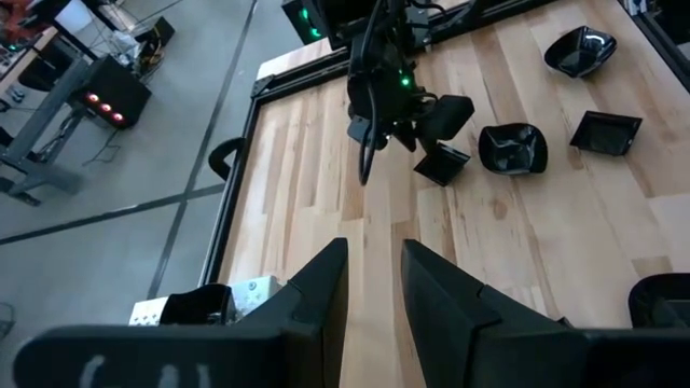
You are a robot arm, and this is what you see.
The camera sees the spot at (111, 43) at a depth of 3.7 m.
A straight line from the spot at (185, 225) to the spot at (550, 124) would be 2.1 m long.
Seen from the camera, the spot at (673, 67) lies at a depth of 0.5 m.
Of the spot at (199, 144) and the spot at (185, 225), the camera is farther from the spot at (199, 144).
The 3D distance between the spot at (43, 72) and the spot at (673, 67) comes to 4.0 m.
The spot at (257, 286) and the spot at (111, 43) sit about 4.4 m from each other.
Between the spot at (550, 124) and the spot at (43, 72), the one that comes first in depth is the spot at (550, 124).
The distance between the lens and the spot at (257, 286) is 0.4 m.
